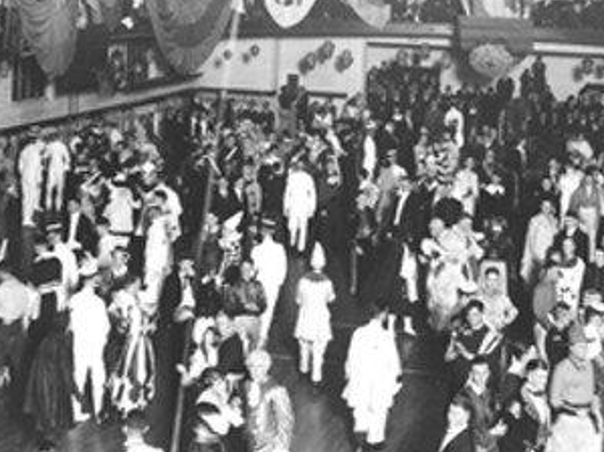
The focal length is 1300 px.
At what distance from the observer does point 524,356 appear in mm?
9748

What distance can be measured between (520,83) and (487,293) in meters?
17.1

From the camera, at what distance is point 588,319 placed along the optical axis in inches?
411

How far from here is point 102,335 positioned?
36.0 feet

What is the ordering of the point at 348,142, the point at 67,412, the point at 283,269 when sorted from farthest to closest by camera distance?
the point at 348,142 → the point at 283,269 → the point at 67,412

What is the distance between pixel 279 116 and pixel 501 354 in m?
18.8

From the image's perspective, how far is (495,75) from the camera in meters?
27.6

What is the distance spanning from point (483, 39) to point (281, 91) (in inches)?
177

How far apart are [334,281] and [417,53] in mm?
13773

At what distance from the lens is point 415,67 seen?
94.6 feet

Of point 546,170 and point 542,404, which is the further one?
point 546,170

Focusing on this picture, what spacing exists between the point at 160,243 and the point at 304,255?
170 inches

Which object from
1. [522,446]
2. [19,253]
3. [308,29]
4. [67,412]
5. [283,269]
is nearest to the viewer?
[522,446]

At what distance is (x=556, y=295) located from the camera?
11813 mm

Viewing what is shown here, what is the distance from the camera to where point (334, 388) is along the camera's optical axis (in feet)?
41.0

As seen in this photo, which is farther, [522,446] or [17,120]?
[17,120]

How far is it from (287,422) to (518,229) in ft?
26.2

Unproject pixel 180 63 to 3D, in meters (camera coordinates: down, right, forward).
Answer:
(-2.71, -2.02, 21.72)

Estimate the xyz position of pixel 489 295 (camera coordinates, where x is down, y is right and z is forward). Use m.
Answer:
(0.62, 1.68, 11.59)

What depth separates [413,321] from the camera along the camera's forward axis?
14.2 m

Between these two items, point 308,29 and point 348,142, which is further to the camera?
point 308,29

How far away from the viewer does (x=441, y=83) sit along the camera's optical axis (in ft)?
95.2

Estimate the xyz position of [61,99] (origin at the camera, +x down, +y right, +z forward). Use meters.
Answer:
(-2.37, -4.50, 24.64)
